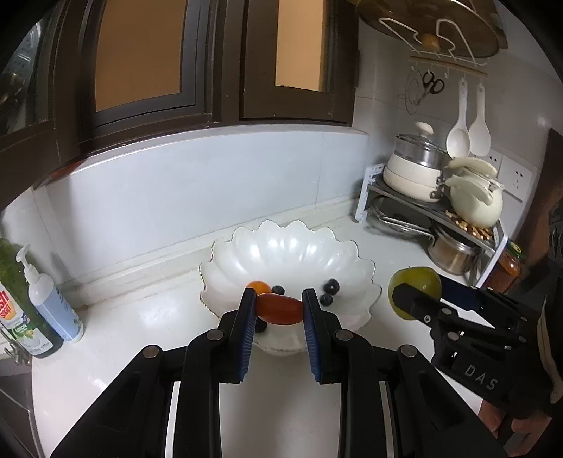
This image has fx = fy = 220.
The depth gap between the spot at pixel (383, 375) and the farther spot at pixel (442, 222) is 328 mm.
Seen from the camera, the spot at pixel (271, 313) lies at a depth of 115 mm.
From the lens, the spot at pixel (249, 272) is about 402 mm away.
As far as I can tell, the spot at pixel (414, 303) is 119 mm from the camera.
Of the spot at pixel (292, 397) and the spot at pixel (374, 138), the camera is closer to the spot at pixel (292, 397).
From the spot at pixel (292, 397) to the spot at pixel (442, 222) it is 459 mm.
